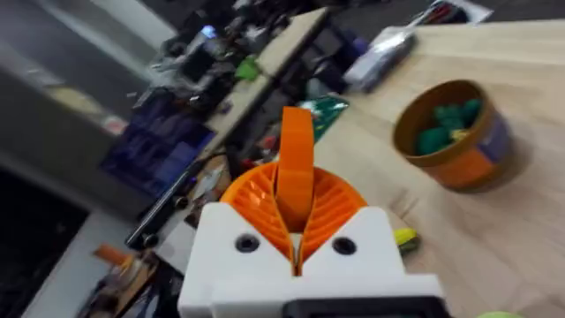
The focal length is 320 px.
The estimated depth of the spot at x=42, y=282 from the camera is 2.5 meters.
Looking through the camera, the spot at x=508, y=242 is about 0.4 meters away.
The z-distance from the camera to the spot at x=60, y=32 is 3.7 meters.
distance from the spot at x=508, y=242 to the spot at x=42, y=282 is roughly 3.1 meters
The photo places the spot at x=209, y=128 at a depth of 1.8 meters.
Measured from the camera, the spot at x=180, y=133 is 1.8 meters away.
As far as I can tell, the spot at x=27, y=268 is 2.5 meters from the camera.
